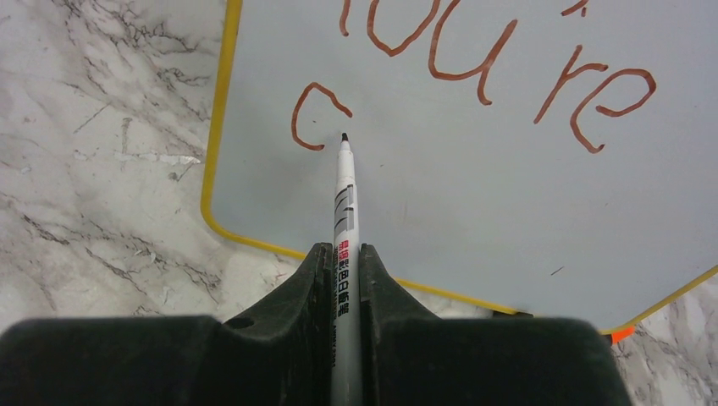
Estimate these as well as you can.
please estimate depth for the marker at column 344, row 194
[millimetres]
Somewhere near 154mm.
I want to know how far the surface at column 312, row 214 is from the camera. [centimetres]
Depth: 23.3cm.
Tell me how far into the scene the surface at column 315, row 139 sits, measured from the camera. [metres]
Estimated at 0.199m.
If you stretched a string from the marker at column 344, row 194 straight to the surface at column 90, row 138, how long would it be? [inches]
Around 8.0in, point to point.
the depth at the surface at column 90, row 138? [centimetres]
Close to 24.6cm.
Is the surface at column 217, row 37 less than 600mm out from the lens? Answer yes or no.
yes
